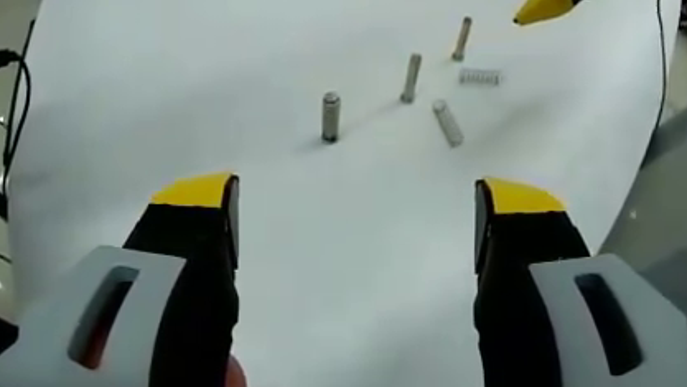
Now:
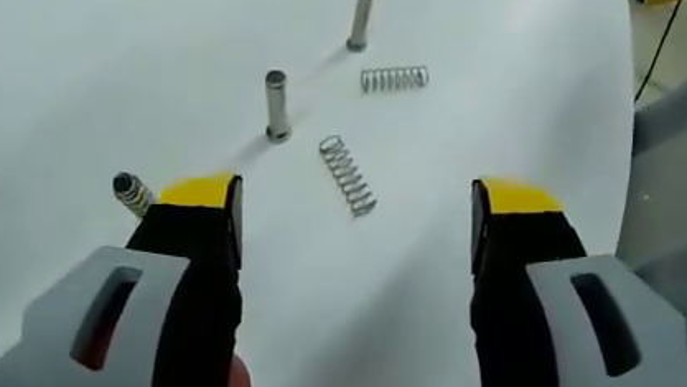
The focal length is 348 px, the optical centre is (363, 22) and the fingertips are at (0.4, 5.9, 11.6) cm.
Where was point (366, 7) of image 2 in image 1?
[466, 31]
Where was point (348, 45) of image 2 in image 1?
[453, 56]
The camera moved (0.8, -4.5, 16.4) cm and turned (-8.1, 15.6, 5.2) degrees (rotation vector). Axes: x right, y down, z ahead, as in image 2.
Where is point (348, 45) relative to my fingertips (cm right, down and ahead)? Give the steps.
In image 1: (453, 56)
Lens distortion: small
With the camera's turn undone = (453, 56) rotated by (8.1, -15.6, -5.2) degrees = (357, 2)
Shift in y = 2 - 45 = -43 px
Pixels from centre = 2 - 22 = -20 px
Depth = (focal length * move down - pixels from centre * move ahead) / shift = (348 * (-4.5) - (-20) * 16.4) / (-43) = (-1566 - (-328)) / (-43) = -1238 / (-43) = 28.8 cm
Right of the camera = (x - centre x) * depth / focal length = (348 - 363) * 28.8 / 348 = -1.2 cm
Down from the camera = (y - centre y) * depth / focal length = (45 - 22) * 28.8 / 348 = 1.9 cm
From the fingertips = (right, down, depth) - fingertips = (-1.2, 1.9, 28.8) - (0.4, 5.9, 11.6) = (-1.6, -4.0, 17.2) cm
Would closing now pinch that exact spot? no
